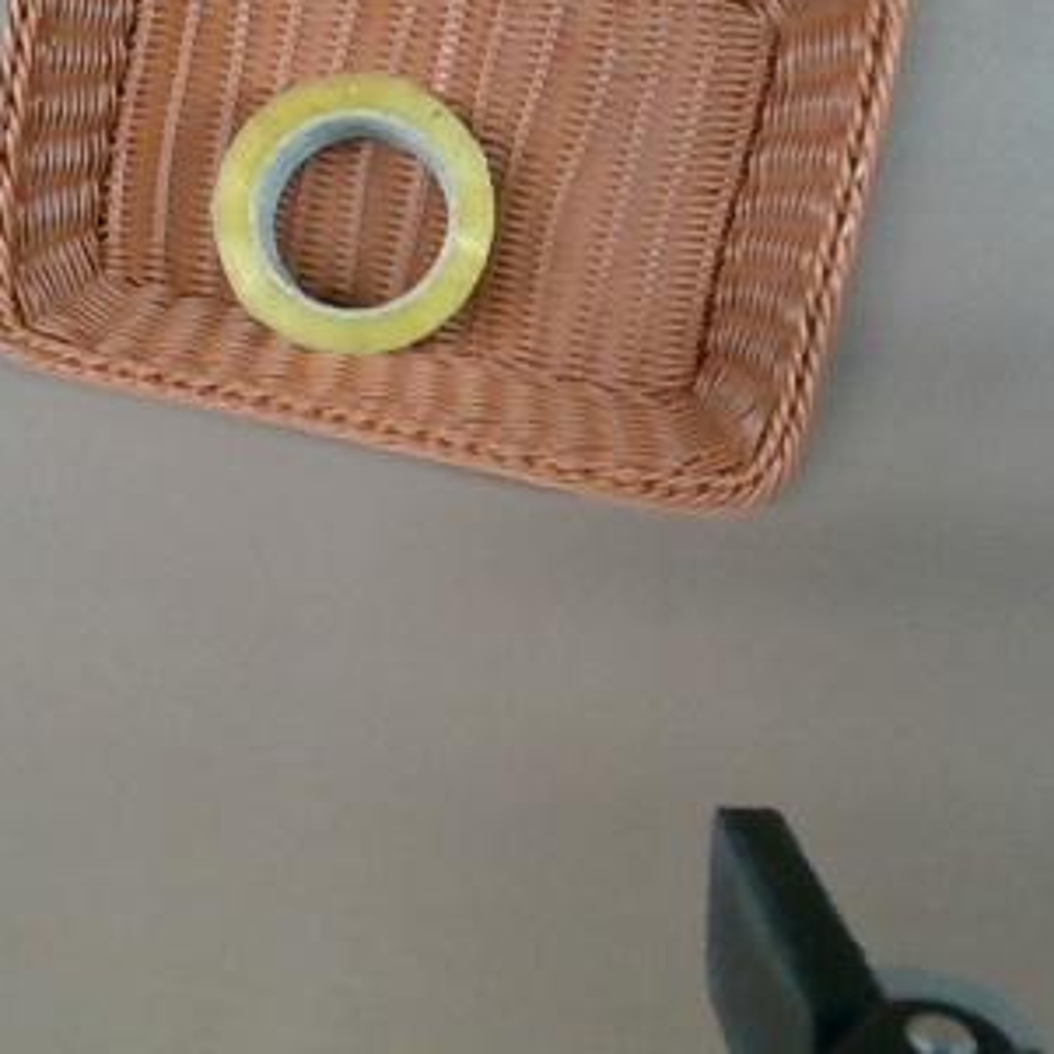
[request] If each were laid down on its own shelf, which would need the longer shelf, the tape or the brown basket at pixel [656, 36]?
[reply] The brown basket.
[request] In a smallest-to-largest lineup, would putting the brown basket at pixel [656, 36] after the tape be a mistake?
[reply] No.
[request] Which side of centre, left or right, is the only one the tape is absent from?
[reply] Right.
